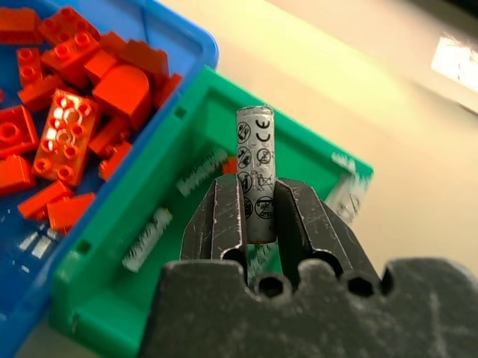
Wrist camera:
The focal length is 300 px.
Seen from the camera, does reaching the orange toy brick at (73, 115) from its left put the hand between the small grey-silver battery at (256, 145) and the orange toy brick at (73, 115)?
no
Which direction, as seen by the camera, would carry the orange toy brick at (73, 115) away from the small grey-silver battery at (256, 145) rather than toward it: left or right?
left
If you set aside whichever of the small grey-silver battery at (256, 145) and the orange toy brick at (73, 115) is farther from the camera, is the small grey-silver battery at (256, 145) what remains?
yes
